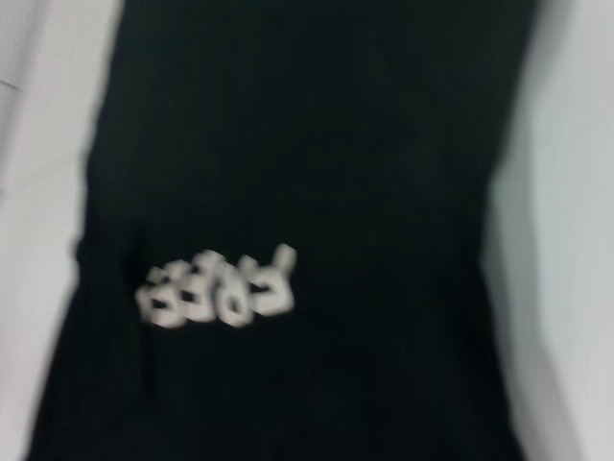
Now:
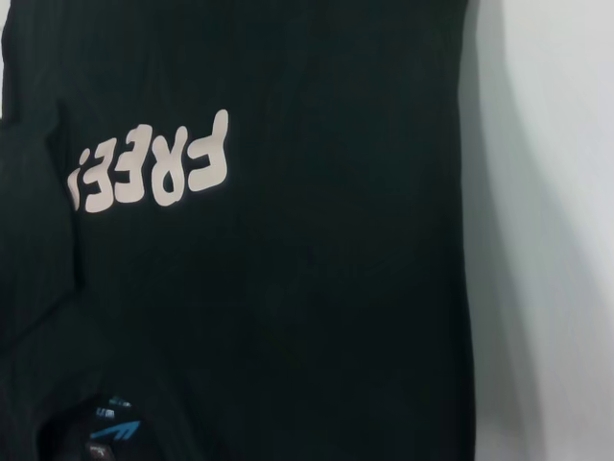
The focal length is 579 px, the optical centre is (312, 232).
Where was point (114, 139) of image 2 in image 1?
[182, 261]
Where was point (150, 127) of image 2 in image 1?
[215, 253]
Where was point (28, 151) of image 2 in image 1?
[99, 263]
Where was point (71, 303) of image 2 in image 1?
[140, 412]
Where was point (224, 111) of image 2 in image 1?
[285, 245]
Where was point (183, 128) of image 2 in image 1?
[246, 257]
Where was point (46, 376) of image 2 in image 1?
out of view
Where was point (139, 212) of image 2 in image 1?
[206, 330]
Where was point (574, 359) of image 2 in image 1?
out of view
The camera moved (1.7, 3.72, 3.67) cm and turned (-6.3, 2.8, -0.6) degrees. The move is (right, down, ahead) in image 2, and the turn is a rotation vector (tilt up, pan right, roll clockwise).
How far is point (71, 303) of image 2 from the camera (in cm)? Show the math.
Match in image 1: (140, 412)
Lens distortion: small
Corrected for the turn = (140, 412) rotated by (6.3, -2.8, 0.6) degrees = (112, 345)
Disparity in y = 345 - 303 = 42 px
Pixels from centre = 345 - 232 = 113 px
Depth = (focal length * move down - pixels from centre * move ahead) / disparity = (579 * 3.72 - 113 * 3.67) / 42 = (2153.88 - 414.71) / 42 = 1739.17 / 42 = 41.4 cm
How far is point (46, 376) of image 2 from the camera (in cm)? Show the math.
Match in image 1: out of view, so can't triangulate
Depth by eye: about 42.3 cm
